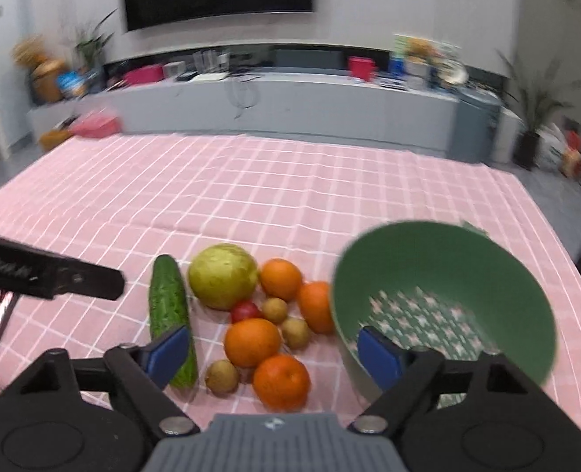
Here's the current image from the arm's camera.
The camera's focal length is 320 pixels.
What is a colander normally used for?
It is used for draining water from washed or cooked food.
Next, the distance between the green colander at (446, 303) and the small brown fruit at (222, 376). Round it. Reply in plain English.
Measured in 3D, the distance from the green colander at (446, 303) to the small brown fruit at (222, 376) is 8 inches.
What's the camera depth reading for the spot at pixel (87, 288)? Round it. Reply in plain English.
The distance from the camera to the spot at pixel (87, 288) comes out to 5 inches.
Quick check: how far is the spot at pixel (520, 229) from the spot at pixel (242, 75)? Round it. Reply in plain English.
The spot at pixel (520, 229) and the spot at pixel (242, 75) are 63 inches apart.
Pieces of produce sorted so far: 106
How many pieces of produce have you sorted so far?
I have sorted 106 pieces of produce so far.
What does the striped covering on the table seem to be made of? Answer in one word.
Fabric
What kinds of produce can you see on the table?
A cucumber and various round fruits.
